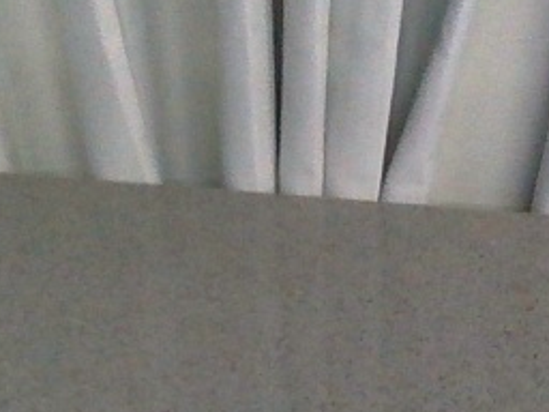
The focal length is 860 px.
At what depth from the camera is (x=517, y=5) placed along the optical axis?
0.507 m

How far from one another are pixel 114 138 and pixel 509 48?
0.275m

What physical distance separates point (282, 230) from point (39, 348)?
0.175 m

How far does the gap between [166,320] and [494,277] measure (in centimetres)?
19.5

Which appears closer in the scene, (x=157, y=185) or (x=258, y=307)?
(x=258, y=307)

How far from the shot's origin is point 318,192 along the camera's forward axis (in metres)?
0.596

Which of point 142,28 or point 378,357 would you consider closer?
point 378,357

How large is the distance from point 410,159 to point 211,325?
0.179m

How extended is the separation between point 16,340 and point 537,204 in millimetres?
343

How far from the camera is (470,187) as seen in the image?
0.584 meters

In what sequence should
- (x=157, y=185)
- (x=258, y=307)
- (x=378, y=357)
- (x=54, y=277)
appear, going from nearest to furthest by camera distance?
(x=378, y=357) < (x=258, y=307) < (x=54, y=277) < (x=157, y=185)

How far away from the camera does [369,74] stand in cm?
52.6

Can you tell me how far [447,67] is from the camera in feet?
1.688

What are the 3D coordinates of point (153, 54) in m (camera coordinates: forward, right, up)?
(0.584, -0.081, 0.101)

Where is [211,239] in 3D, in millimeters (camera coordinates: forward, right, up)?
(558, -41, -22)

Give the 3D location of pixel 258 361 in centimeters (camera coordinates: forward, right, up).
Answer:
(45.1, -0.8, -8.3)

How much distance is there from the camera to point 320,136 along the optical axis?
1.861ft

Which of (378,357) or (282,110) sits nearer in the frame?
(378,357)

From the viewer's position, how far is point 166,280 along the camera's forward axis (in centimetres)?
52.2

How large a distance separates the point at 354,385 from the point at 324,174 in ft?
0.637

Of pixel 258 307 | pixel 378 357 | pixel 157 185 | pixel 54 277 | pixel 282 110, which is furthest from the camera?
pixel 157 185

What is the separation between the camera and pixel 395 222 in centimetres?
56.4

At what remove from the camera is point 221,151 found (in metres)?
0.606
